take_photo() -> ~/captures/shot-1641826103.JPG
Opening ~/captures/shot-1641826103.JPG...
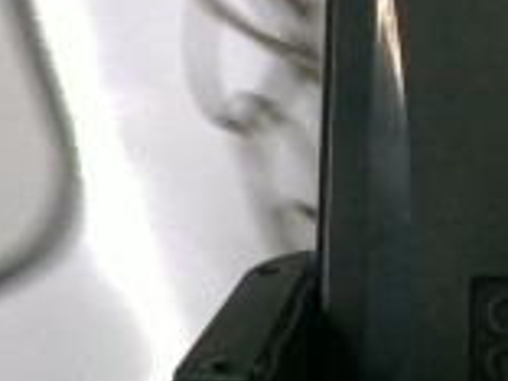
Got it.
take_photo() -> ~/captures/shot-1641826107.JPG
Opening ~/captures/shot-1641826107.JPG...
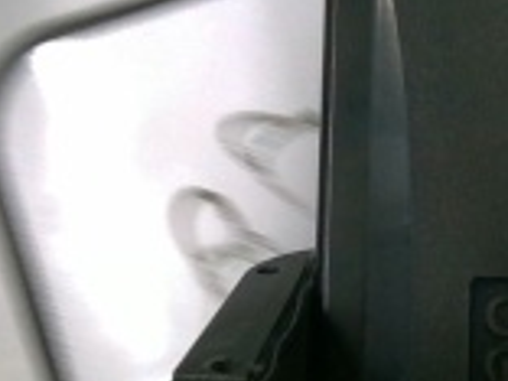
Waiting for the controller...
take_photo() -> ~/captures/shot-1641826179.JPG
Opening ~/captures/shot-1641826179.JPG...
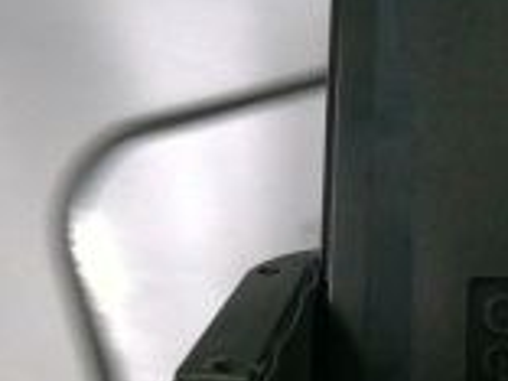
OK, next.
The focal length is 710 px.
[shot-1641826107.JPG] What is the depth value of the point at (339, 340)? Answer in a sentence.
The distance from the camera to the point at (339, 340) is 3.1 in.

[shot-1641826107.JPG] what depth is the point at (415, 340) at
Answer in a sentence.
The distance between the lens and the point at (415, 340) is 3.0 in.

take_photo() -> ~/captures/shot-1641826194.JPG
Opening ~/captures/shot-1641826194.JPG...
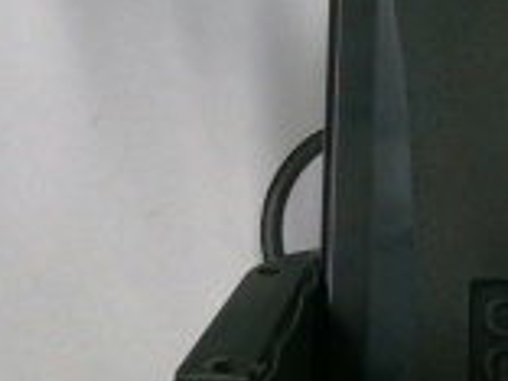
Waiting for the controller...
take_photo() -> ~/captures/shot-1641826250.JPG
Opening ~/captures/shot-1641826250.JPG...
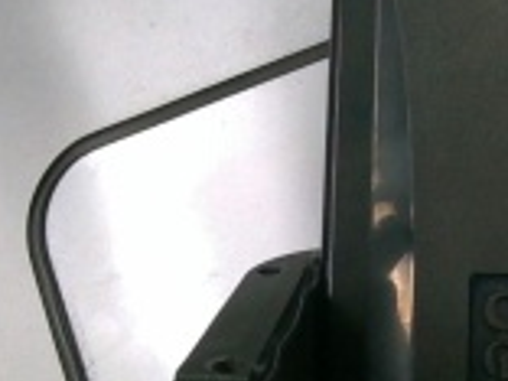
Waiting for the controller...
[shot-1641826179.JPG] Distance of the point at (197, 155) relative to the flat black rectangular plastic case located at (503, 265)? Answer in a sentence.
The actual distance between the flat black rectangular plastic case located at (503, 265) and the point at (197, 155) is close to 2.5 in.

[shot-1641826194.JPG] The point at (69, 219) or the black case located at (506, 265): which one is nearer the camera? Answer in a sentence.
Comparing the point at (69, 219) and the black case located at (506, 265), the smaller distance from the camera belongs to the black case located at (506, 265).

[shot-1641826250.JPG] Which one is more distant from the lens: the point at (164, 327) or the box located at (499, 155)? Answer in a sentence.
Of the point at (164, 327) and the box located at (499, 155), the one farther from the camera is the point at (164, 327).

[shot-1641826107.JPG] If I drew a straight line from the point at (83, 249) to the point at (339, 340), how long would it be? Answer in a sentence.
The point at (83, 249) and the point at (339, 340) sit about 2.4 in from each other.

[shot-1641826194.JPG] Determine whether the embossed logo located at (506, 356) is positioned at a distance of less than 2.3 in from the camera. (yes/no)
No

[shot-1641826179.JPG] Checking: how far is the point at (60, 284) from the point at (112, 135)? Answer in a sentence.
As the crow flies, the point at (60, 284) to the point at (112, 135) is 1.1 in.

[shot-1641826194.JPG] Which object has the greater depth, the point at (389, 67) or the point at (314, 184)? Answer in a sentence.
Of the point at (389, 67) and the point at (314, 184), the one with the larger depth is the point at (314, 184).

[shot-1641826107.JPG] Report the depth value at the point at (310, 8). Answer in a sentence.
The point at (310, 8) appears at a camera distance of 4.9 in.

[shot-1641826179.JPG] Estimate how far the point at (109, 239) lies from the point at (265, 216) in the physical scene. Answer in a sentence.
The real-world distance between the point at (265, 216) and the point at (109, 239) is approximately 1.0 in.

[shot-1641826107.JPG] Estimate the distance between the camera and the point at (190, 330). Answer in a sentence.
The camera is separated from the point at (190, 330) by 4.7 in.

